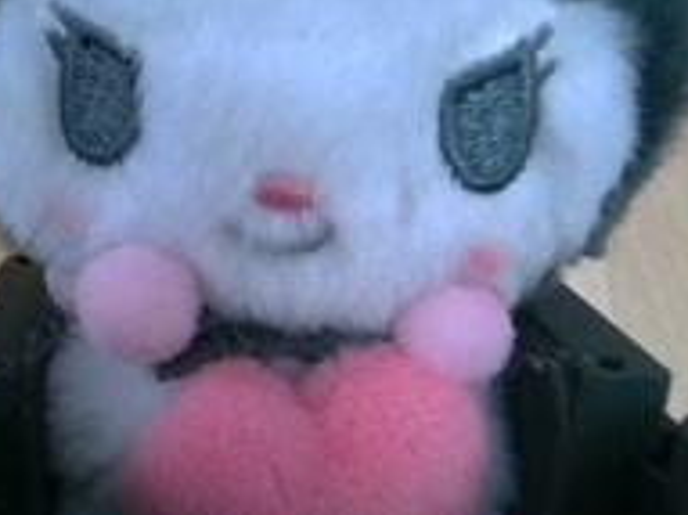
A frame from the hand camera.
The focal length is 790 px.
Q1. what depth is the small plush toy near (297, 181) at
A1. 69 millimetres or so.

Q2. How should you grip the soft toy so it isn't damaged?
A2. Squeeze its body gently and avoid pulling on the pom-poms.

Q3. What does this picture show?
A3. It shows a close-up of a white-faced plush toy with a fluffy pink heart, between dark, hard-edged parts.

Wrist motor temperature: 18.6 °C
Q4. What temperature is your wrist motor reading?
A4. My wrist motor is reading 18.6 °C.

Q5. At what distance from the camera does the point at (95, 502) appear?
A5. I'd say 75 millimetres.

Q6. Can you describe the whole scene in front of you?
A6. A plush character with a white furry face, dark embroidered eyes with lashes and a small smile fills most of the view. It has pink pom-poms below its cheeks and a fluffy pink heart at its front. Dark, hard-edged parts sit on either side of it, and a light wood-like surface shows at the right.

